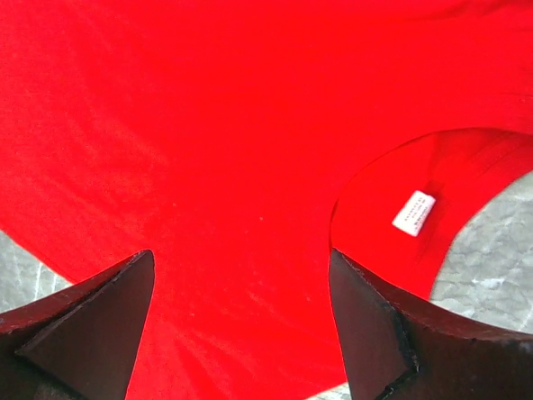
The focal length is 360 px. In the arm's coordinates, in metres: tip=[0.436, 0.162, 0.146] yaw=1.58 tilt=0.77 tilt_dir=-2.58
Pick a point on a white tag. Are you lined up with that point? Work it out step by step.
White tag: at (411, 216)
Where the gripper would land, going straight down: (327, 202)
Gap right in the image ≈ 0.059 m
Gap up in the image ≈ 0.001 m
Image right, in the arm's axes = (cos(yaw), sin(yaw)) = (cos(1.58), sin(1.58)) = (-0.009, 1.000)
Image up, in the arm's axes = (-sin(yaw), cos(yaw)) = (-1.000, -0.009)
Move = gap right × image right + gap up × image up = 0.059 × (-0.009, 1.000) + 0.001 × (-1.000, -0.009) = (-0.002, 0.059) m
Goal = tip + move = (0.436, 0.162) + (-0.002, 0.059) = (0.434, 0.221) m
Distance to move = √((-0.002)² + 0.059²) = 0.059 m
Lined up (within 0.02 m)? 0.059 ≥ 0.02, so no
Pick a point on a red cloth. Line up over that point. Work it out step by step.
Red cloth: at (200, 132)
Where the gripper would land, going straight down: (327, 202)
Gap right in the image ≈ -0.110 m
Gap up in the image ≈ 0.050 m
Image right, in the arm's axes = (cos(yaw), sin(yaw)) = (cos(1.58), sin(1.58)) = (-0.009, 1.000)
Image up, in the arm's axes = (-sin(yaw), cos(yaw)) = (-1.000, -0.009)
Move = gap right × image right + gap up × image up = -0.110 × (-0.009, 1.000) + 0.050 × (-1.000, -0.009) = (-0.049, -0.110) m
Goal = tip + move = (0.436, 0.162) + (-0.049, -0.110) = (0.387, 0.052) m
Distance to move = √((-0.049)² + (-0.110)²) = 0.120 m
Lined up before moving (within 0.02 m)? 0.120 ≥ 0.02, so no
